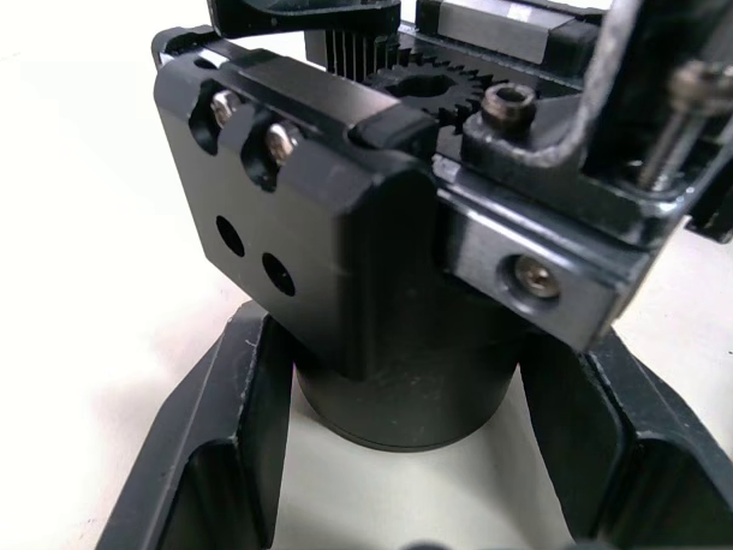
In this picture, how far from the camera is the spot at (x=492, y=489)? No need to be exact. Tell me briefly.
It's 9 cm away.
Of the spot at (x=627, y=386) and the spot at (x=109, y=440), which sits deeper in the scene? Tell me briefly.
Probably the spot at (x=109, y=440).
What's the camera depth reading for the spot at (x=78, y=514)? No need to be exact. Tell me briefly.
Depth: 8 cm.
Are the camera and the spot at (x=250, y=326) separated by more than 5 cm? Answer yes or no.
yes
Please report the distance between the lens and the spot at (x=464, y=54). No need to be exact. Tell me briefly.
I'd say 7 cm.
Quick one: depth of the spot at (x=226, y=217)? No need to be exact. Tell me briefly.
The camera is 6 cm from the spot at (x=226, y=217).
